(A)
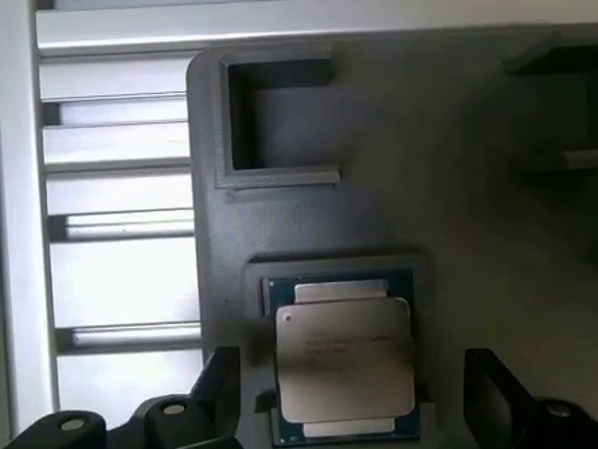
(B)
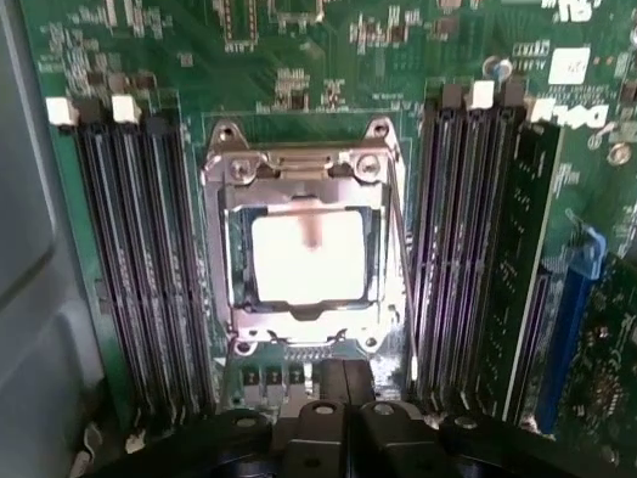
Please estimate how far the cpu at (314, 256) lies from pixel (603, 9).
The distance is about 5.2 inches.

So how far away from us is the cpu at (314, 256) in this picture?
7.3 inches.

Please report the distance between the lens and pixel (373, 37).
Close to 6.4 inches.

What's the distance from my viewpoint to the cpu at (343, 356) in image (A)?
The cpu at (343, 356) in image (A) sits about 6.4 inches away.

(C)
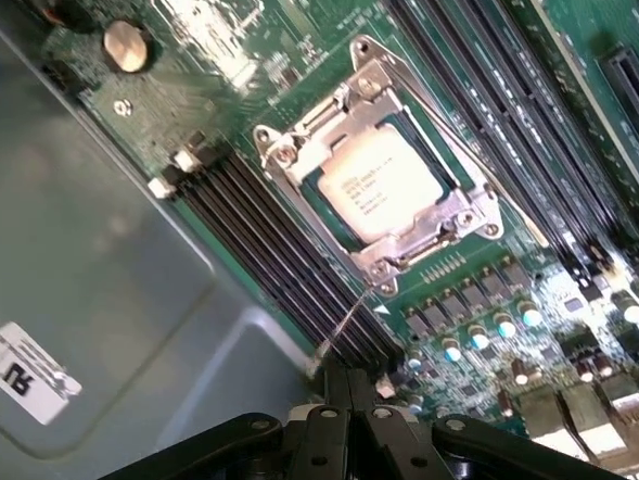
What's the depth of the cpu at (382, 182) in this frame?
Approximately 7.2 inches.

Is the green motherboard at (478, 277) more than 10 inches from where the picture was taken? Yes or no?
No

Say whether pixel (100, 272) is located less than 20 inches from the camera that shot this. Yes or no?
Yes

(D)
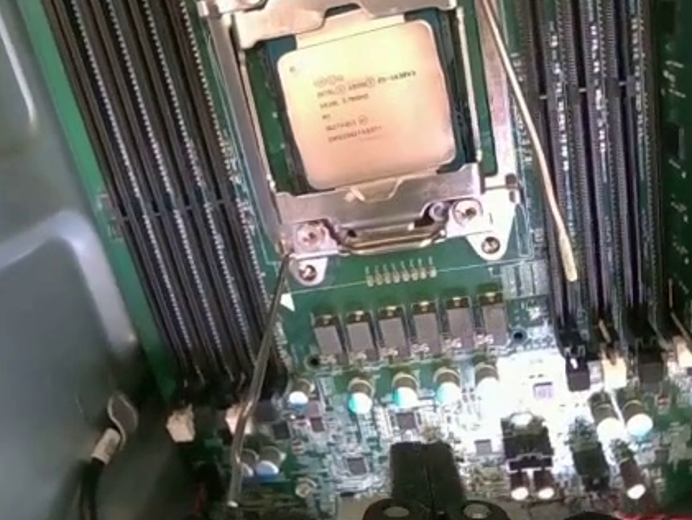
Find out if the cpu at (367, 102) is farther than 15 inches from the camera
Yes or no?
No

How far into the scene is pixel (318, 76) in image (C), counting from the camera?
About 7.1 inches from the camera.

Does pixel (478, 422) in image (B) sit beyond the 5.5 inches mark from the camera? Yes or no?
No

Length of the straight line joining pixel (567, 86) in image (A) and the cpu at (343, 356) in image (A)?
Best guess: 4.5 inches.

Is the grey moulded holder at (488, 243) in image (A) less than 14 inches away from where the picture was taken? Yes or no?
Yes

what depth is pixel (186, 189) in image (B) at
Close to 7.0 inches.

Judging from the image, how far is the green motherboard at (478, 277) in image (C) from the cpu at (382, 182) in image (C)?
About 2.6 inches apart.

